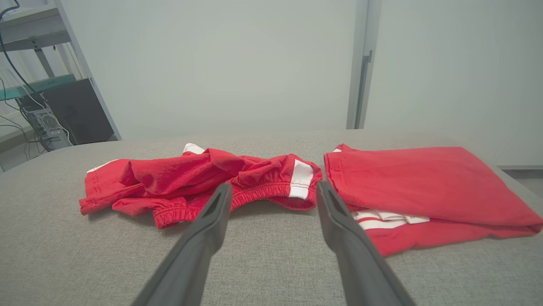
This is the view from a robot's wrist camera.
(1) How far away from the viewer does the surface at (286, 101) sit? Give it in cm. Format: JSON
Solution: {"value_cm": 77.5}
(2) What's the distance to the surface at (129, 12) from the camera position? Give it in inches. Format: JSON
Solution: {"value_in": 26.1}
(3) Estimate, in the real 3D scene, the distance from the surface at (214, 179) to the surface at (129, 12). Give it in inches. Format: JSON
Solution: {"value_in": 30.5}
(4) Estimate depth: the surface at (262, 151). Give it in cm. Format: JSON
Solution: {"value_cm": 40.3}
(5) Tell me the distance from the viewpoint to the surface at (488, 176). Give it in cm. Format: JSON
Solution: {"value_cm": 25.4}
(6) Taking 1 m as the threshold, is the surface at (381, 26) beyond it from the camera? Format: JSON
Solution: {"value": false}
